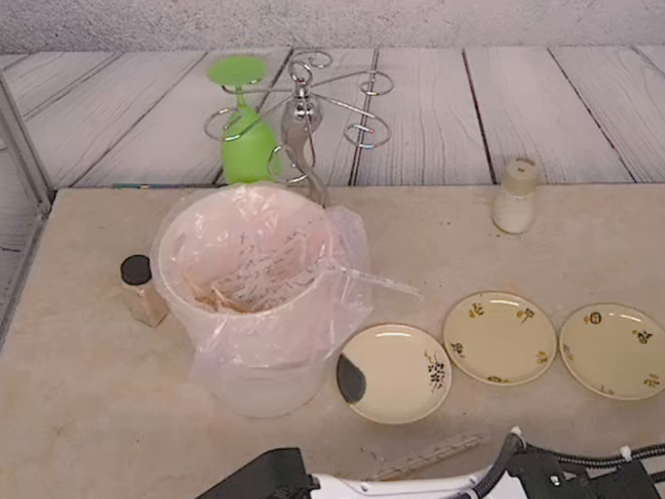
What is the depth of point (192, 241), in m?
0.882
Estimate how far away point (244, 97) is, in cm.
100.7
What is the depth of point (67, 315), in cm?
108.2
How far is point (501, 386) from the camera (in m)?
1.000
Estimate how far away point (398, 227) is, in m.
1.195
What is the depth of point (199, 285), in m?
0.917
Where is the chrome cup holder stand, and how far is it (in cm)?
(305, 97), 92.5 cm
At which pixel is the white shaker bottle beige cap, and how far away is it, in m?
(516, 212), 1.170 m
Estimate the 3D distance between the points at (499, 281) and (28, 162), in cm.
75.2
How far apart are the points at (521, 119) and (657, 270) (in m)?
0.303
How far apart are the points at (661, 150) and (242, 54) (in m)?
0.674
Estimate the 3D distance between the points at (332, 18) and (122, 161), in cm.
43.1
